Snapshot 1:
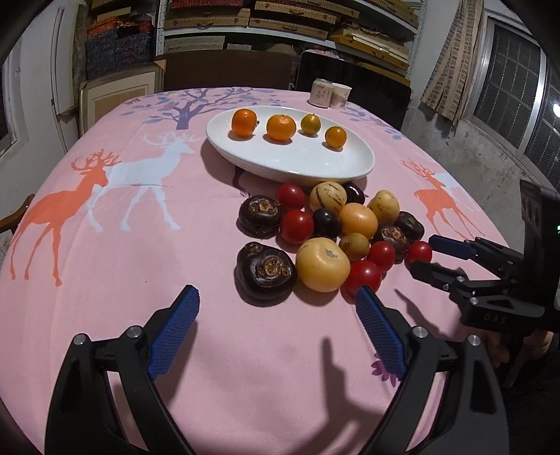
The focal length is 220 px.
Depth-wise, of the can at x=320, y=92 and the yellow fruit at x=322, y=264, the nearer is the yellow fruit.
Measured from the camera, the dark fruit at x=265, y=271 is 14.9 centimetres away.
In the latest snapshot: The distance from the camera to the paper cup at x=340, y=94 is 56.8 centimetres.
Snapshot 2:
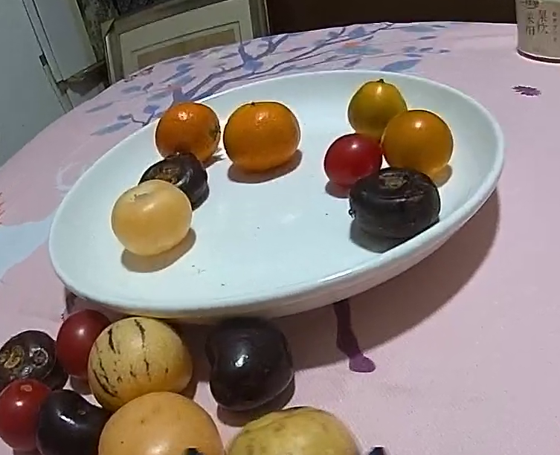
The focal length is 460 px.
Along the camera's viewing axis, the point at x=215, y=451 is 12.6 centimetres out.
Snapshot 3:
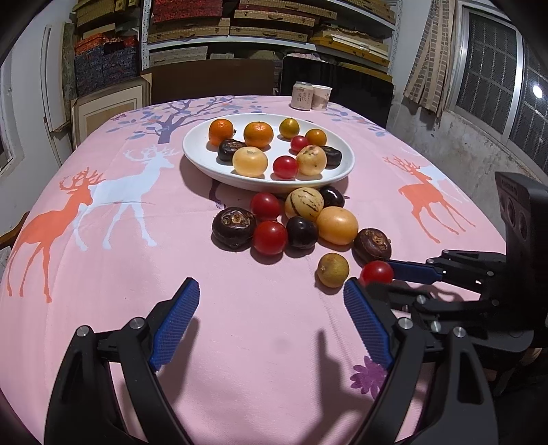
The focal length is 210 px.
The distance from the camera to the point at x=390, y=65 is 123.6 centimetres.
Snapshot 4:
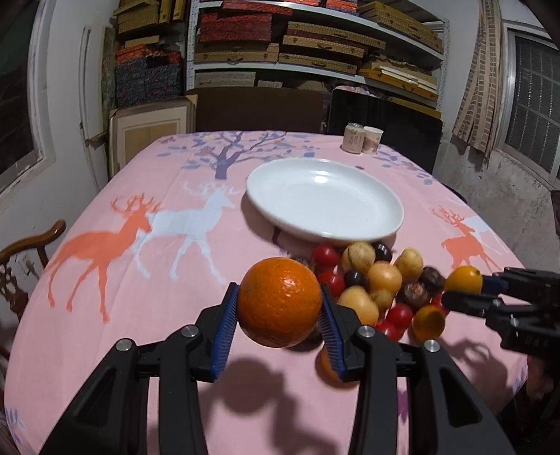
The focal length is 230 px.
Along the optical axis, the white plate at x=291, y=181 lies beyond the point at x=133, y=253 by 18.3 centimetres.
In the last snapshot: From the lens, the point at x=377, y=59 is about 125.0 centimetres away.
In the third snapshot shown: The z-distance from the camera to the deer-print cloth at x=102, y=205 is 20.2 centimetres.
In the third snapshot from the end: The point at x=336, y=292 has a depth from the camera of 15.8 centimetres.
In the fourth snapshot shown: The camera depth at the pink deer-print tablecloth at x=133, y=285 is 19.9 centimetres.
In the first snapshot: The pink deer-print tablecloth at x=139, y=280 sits 14.2 centimetres from the camera.
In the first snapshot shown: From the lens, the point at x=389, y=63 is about 113.8 centimetres away.
